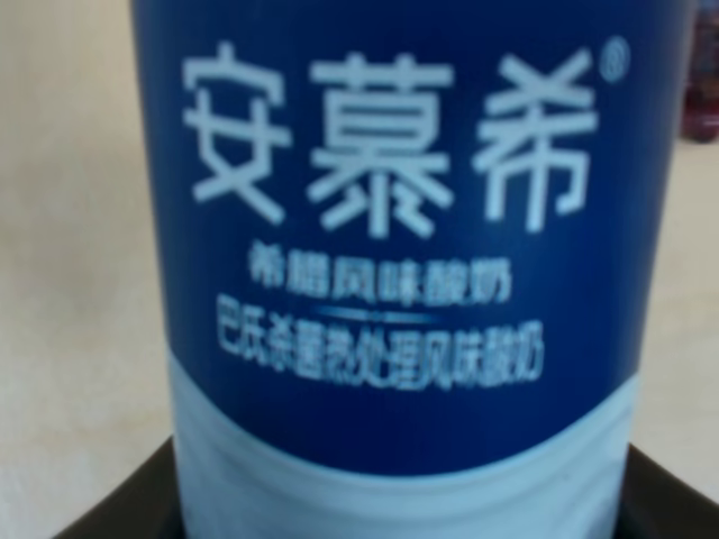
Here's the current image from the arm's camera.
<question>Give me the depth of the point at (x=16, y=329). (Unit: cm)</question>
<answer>I'd estimate 30.0 centimetres.</answer>
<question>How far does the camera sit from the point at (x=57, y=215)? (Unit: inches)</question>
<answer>The point at (x=57, y=215) sits about 11.5 inches away.</answer>
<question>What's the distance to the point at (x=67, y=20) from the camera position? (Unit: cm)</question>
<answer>28.0 centimetres or so.</answer>
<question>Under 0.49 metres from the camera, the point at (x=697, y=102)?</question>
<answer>yes</answer>
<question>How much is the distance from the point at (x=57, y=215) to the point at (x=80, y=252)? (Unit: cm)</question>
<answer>1.8 centimetres or so.</answer>
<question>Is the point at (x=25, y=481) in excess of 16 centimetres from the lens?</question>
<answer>yes</answer>
